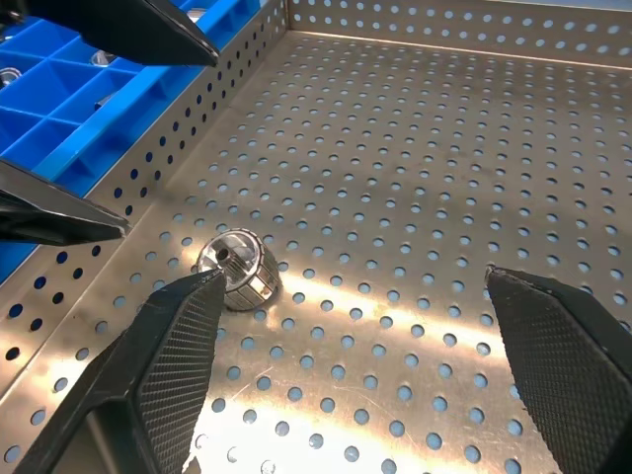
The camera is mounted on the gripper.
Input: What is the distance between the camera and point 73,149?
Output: 20.5 cm
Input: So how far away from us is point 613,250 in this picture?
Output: 23.0 cm
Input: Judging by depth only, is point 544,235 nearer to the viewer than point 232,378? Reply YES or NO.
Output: NO
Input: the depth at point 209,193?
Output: 26.7 cm
